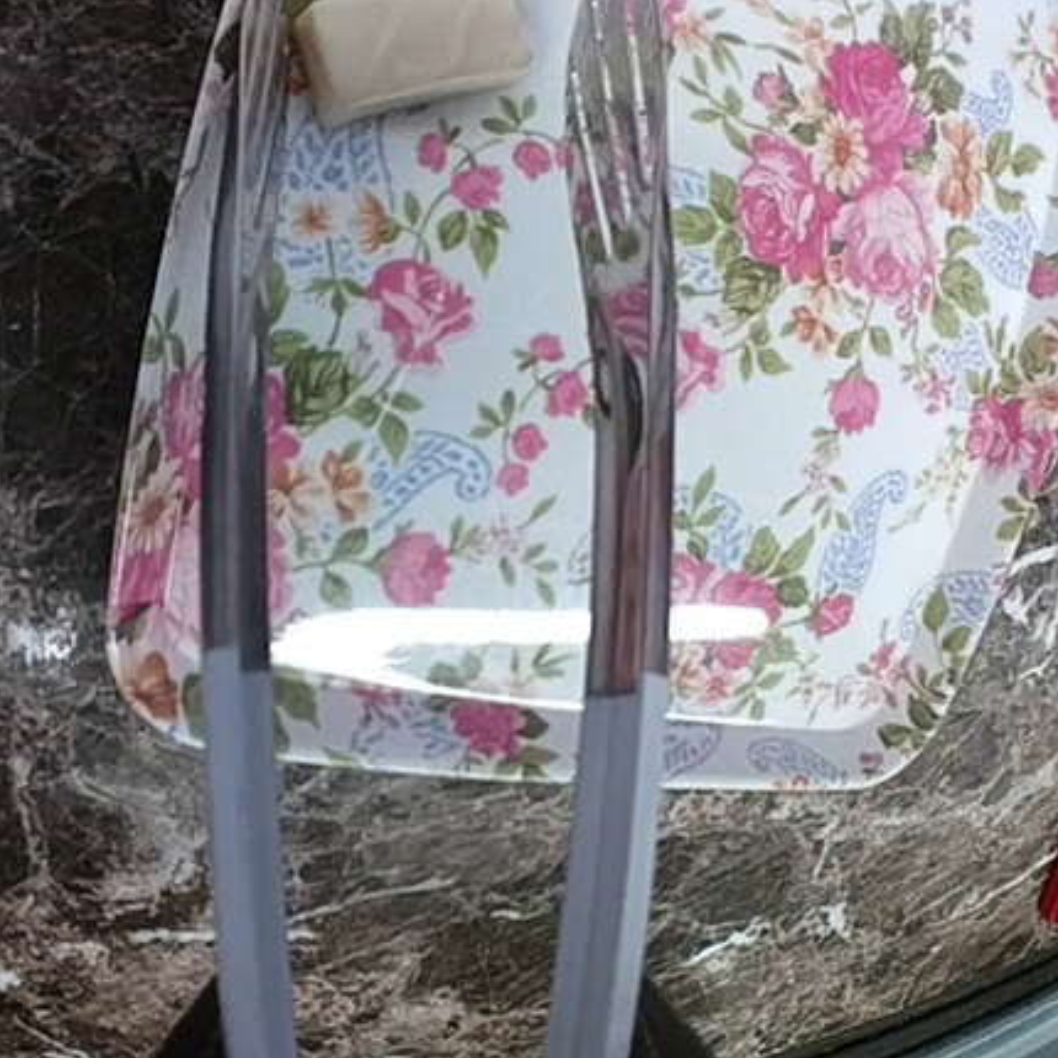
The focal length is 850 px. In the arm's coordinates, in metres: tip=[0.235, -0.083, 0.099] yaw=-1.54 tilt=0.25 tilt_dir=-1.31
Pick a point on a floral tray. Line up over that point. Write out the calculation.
Floral tray: pixel (899, 129)
Spot straight below the gripper: (326, 682)
Offset right in the image ≈ 0.132 m
Offset up in the image ≈ 0.116 m
Image right, in the arm's axes = (cos(yaw), sin(yaw)) = (cos(-1.54), sin(-1.54)) = (0.031, -1.000)
Image up, in the arm's axes = (-sin(yaw), cos(yaw)) = (1.000, 0.031)
Move = offset right * image right + offset up * image up = 0.132 * (0.031, -1.000) + 0.116 * (1.000, 0.031) = (0.120, -0.128) m
New position = tip + move = (0.235, -0.083) + (0.120, -0.128) = (0.355, -0.211) m
Distance to move = sqrt(0.120^2 + (-0.128)^2) = 0.175 m
Lined up already (within 0.02 m)? 0.175 >= 0.02, so no
